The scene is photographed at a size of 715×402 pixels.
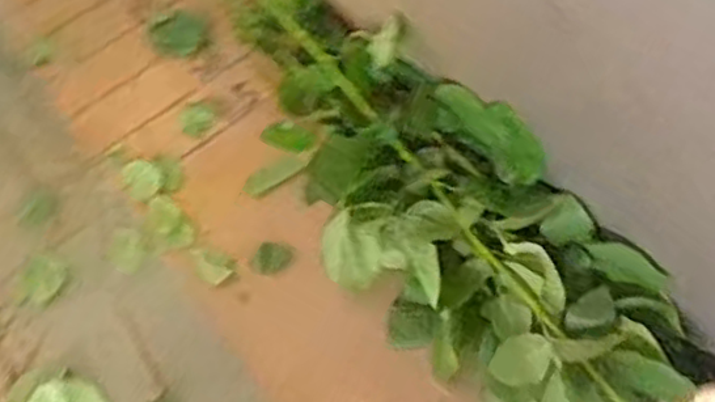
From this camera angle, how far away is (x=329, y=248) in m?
0.62

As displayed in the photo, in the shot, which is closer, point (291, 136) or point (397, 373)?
point (397, 373)

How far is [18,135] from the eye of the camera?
0.74 metres

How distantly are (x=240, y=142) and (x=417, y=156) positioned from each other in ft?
0.53

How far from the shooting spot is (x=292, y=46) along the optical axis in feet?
2.31

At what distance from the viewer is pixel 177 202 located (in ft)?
2.27

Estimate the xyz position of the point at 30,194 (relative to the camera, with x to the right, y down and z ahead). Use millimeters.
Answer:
(-267, -6, 713)

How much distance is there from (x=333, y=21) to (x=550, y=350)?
0.33 meters

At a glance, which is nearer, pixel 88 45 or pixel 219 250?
pixel 219 250

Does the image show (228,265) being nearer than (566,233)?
No

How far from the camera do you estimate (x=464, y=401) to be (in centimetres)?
58.9

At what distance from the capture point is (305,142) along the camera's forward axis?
2.246 feet

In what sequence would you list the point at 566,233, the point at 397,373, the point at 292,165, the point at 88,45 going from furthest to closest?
1. the point at 88,45
2. the point at 292,165
3. the point at 397,373
4. the point at 566,233

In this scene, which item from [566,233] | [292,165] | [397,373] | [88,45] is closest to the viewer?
[566,233]

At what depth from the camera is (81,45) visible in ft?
2.50

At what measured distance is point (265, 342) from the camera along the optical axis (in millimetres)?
633

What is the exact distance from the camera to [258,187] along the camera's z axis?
26.88 inches

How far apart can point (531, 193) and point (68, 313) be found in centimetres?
37.0

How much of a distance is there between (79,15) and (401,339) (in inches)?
16.71

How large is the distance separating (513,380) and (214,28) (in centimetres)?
41.8

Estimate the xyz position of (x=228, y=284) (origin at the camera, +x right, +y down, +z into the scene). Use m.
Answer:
(-0.098, 0.065, 0.655)

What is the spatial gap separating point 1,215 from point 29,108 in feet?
0.33

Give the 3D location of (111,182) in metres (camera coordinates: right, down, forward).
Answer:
(-0.201, -0.016, 0.708)
